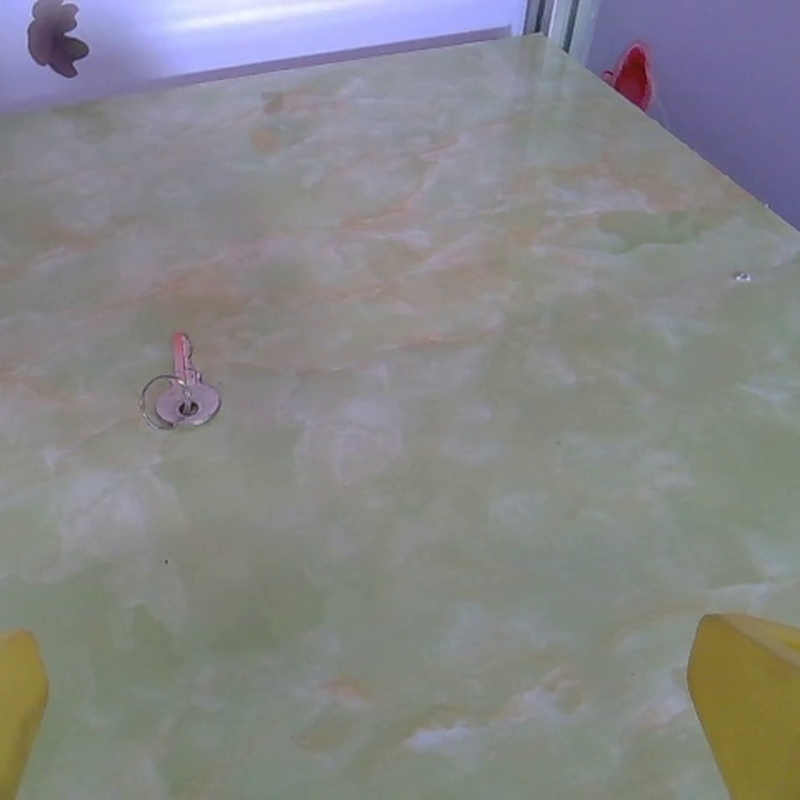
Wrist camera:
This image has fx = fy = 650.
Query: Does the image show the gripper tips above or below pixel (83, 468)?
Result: Below.
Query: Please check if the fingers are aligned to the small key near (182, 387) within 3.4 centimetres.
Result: Nope.
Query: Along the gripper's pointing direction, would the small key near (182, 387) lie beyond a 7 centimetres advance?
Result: Yep.
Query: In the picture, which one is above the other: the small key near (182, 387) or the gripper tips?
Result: The small key near (182, 387).
